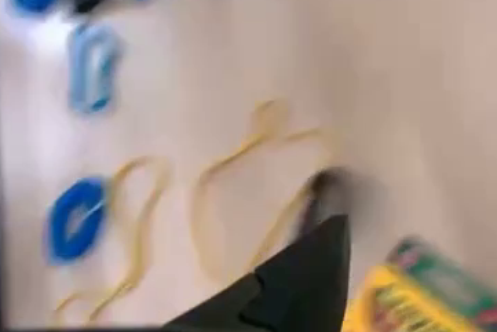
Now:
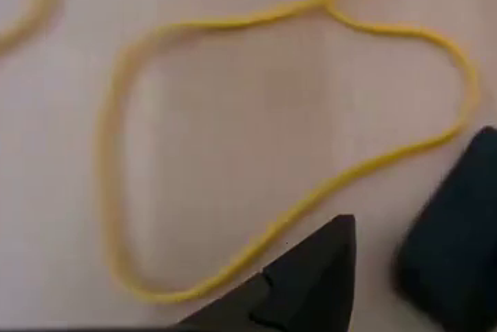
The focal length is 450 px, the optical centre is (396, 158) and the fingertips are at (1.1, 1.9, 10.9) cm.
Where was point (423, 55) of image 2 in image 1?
[310, 145]
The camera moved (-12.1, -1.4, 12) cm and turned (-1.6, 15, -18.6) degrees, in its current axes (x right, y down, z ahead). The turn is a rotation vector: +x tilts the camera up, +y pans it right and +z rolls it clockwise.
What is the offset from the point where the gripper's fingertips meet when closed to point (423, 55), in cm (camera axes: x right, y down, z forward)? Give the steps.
Same point in image 1: (310, 145)
Lens distortion: small
With the camera's turn undone = (310, 145) rotated by (1.6, -15, 18.6) degrees = (192, 81)
Parallax in x = 192 - 423 = -231 px
Pixels from centre = 192 - 396 = -204 px
Depth = (focal length × move right - pixels from centre × move ahead) / parallax = (450 × (-12.1) - (-204) × 12) / (-231) = (-5445 - (-2448)) / (-231) = -2997 / (-231) = 13.0 cm
Right of the camera = (x - centre x) × depth / focal length = (423 - 396) × 13.0 / 450 = 0.8 cm
Down from the camera = (y - centre y) × depth / focal length = (55 - 158) × 13.0 / 450 = -3.0 cm
From the fingertips = (right, down, depth) - fingertips = (0.8, -3.0, 13.0) - (1.1, 1.9, 10.9) = (-0.3, -4.9, 2.1) cm
Between the fingers? no
